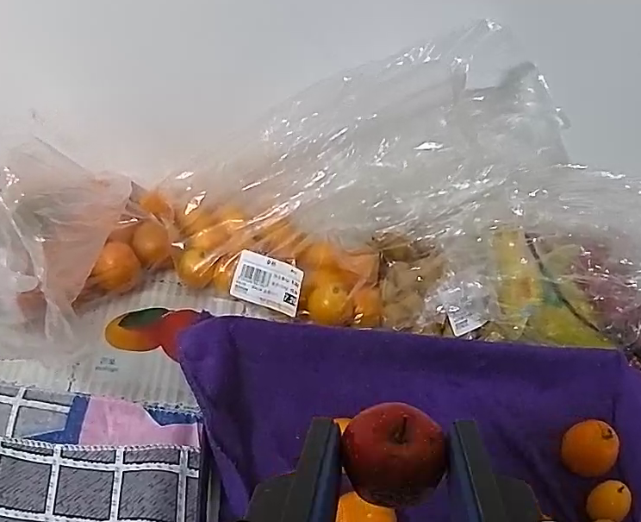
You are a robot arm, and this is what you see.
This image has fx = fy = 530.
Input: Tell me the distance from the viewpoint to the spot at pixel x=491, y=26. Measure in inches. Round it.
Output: About 12 in from the camera.
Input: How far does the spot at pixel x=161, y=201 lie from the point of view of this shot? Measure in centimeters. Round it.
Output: It's about 43 cm away.
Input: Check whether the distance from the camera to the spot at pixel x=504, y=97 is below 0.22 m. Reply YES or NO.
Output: NO.
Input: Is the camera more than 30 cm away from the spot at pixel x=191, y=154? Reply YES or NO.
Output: YES.
